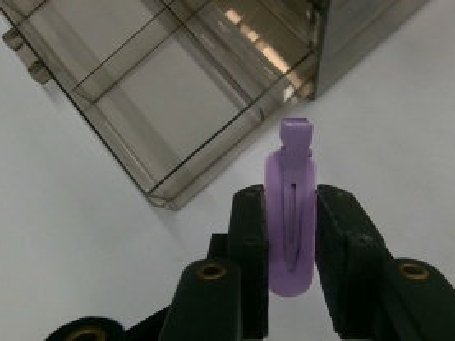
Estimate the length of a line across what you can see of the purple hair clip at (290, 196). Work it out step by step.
Real size ≈ 5.1 cm
Endpoints: (290, 118), (290, 295)
Apparent size = 295 - 118 = 177 px
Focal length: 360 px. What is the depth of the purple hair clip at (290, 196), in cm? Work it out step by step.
Distance from the camera = focal length * real size / apparent size = 360 * 5.1 / 177 = 10.4 cm
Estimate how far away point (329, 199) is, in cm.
9.2
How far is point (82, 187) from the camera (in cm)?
19.0
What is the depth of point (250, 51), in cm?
19.0
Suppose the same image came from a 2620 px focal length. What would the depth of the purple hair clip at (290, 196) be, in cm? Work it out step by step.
Distance from the camera = focal length * real size / apparent size = 2620 * 5.1 / 177 = 75.5 cm
